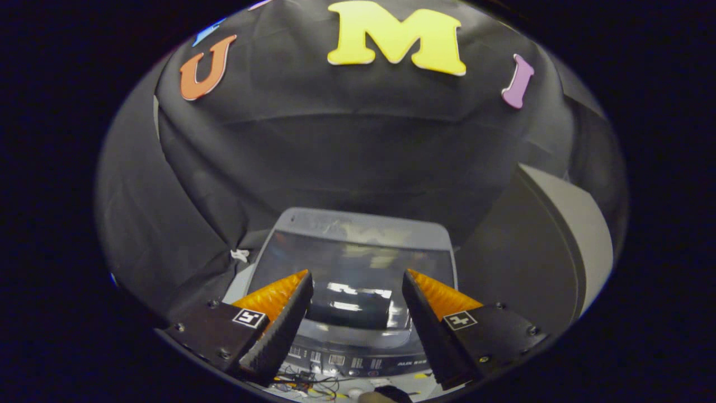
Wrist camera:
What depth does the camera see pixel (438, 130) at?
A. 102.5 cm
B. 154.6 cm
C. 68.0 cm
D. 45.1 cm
D
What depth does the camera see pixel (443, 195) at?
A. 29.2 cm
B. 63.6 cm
B
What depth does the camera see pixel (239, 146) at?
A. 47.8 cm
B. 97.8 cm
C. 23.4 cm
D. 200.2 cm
A
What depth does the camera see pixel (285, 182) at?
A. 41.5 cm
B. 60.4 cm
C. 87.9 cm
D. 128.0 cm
B
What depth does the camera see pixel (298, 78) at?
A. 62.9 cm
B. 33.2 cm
B
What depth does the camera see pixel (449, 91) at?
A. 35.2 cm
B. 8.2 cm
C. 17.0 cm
A
